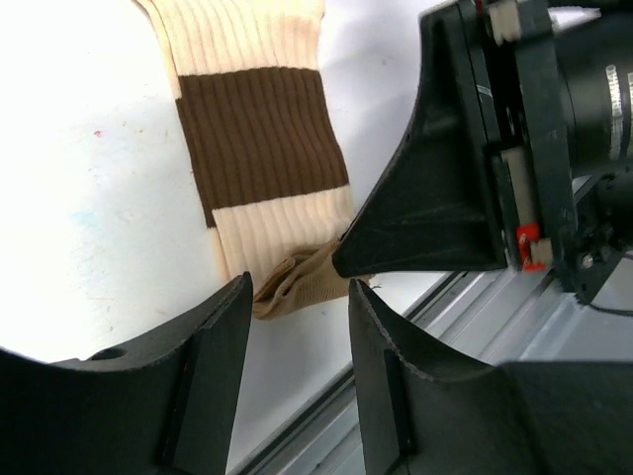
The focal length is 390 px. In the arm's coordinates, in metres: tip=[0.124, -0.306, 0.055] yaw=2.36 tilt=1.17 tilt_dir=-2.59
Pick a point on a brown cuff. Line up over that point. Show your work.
Brown cuff: pixel (307, 279)
Spot straight below the gripper: (261, 294)
Offset right in the picture ≈ 0.022 m
Offset up in the picture ≈ 0.008 m
Picture right, in the arm's axes = (cos(yaw), sin(yaw)) = (cos(2.36), sin(2.36)) = (-0.710, 0.704)
Picture up, in the arm's axes = (-sin(yaw), cos(yaw)) = (-0.704, -0.710)
Move = offset right * picture right + offset up * picture up = 0.022 * (-0.710, 0.704) + 0.008 * (-0.704, -0.710) = (-0.021, 0.010) m
Target = tip + move = (0.124, -0.306) + (-0.021, 0.010) = (0.103, -0.296) m
Distance to move = sqrt((-0.021)^2 + 0.010^2) = 0.023 m
Lined up before moving (within 0.02 m)? 0.023 >= 0.02, so no
